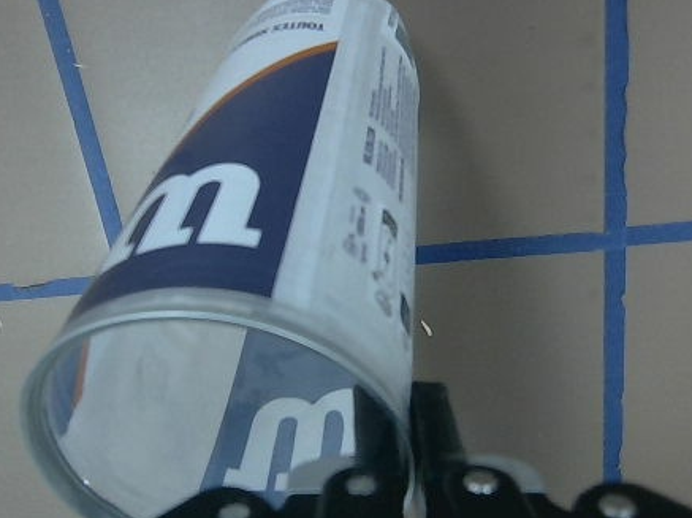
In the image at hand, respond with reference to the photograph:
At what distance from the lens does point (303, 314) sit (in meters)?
0.13

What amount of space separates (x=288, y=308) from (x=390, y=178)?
0.195ft

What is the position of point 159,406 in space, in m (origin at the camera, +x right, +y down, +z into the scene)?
(-0.048, 0.038, 0.192)

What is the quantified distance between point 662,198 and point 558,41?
0.09 meters

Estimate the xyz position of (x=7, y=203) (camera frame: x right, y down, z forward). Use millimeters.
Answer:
(-168, -28, 368)

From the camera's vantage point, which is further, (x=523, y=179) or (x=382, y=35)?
(x=523, y=179)

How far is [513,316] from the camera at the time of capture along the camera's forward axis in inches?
14.37

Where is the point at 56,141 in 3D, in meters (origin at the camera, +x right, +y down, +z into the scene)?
(-0.137, -0.056, 0.351)

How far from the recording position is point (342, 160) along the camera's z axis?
0.16 m

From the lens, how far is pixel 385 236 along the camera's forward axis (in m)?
0.15

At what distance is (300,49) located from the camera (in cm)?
20.4

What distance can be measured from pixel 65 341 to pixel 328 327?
5.0 centimetres

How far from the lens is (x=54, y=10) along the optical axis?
0.32 metres

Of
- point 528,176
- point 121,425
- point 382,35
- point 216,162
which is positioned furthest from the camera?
point 528,176

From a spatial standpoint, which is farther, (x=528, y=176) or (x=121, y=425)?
(x=528, y=176)

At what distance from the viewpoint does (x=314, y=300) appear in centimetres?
13.0

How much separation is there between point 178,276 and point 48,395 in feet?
0.20

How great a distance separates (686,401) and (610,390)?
0.126 ft

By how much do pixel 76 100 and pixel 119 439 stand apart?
0.20 meters

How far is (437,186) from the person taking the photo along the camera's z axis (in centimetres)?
34.0

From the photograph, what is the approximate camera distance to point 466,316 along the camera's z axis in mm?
368

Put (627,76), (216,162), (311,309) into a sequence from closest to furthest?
(311,309), (216,162), (627,76)

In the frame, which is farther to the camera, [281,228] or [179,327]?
[179,327]
